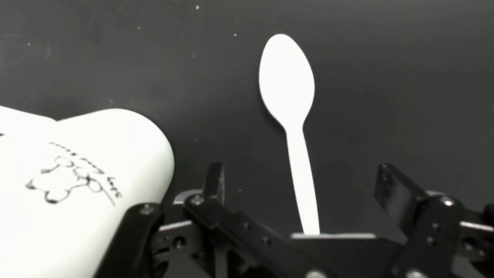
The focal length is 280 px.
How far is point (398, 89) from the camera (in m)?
0.172
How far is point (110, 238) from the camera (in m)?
0.097
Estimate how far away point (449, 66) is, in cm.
16.7
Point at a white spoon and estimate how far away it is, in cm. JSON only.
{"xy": [285, 72], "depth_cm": 16.8}
